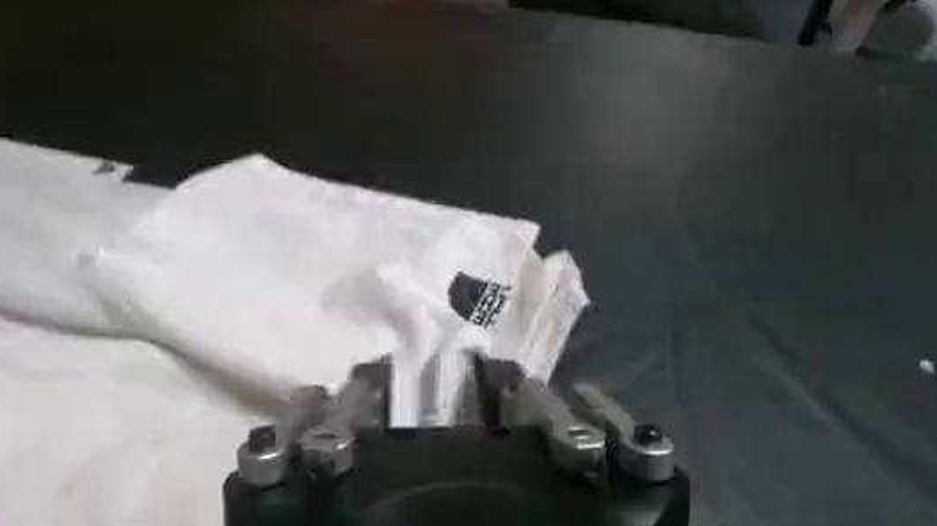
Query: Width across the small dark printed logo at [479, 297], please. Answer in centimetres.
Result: 2.4 centimetres
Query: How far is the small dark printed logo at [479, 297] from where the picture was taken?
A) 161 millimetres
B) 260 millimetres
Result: B
